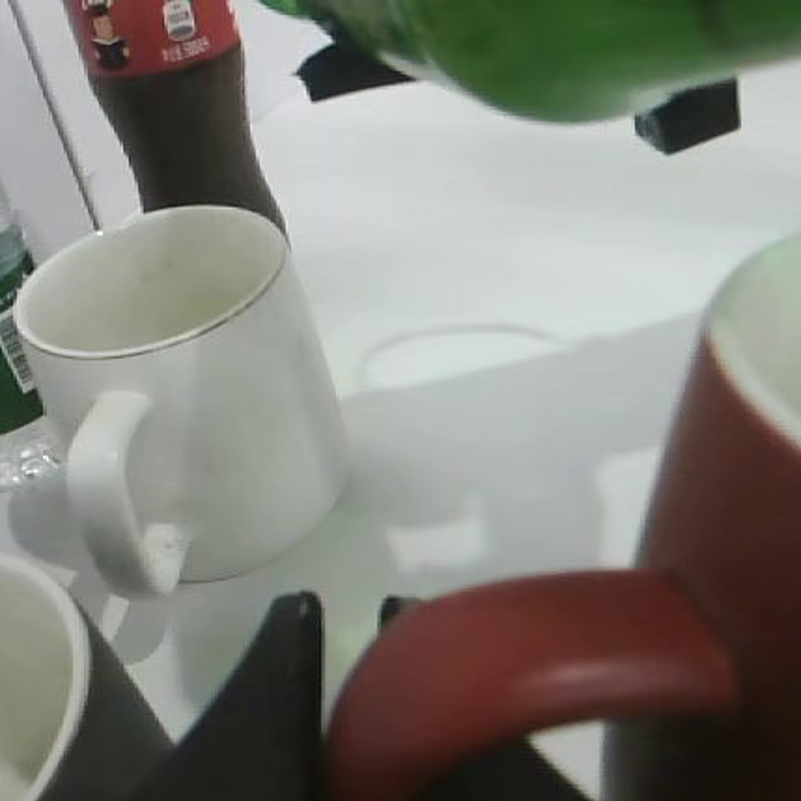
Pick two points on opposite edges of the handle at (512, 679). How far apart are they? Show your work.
Actual span: about 3.2 cm
Edge pixels: (328, 755), (692, 606)
Apparent span = sqrt((692 - 328)^2 + (755 - 606)^2) = 393 px
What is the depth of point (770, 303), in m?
0.088
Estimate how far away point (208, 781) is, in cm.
7.6
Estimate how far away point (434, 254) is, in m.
0.416
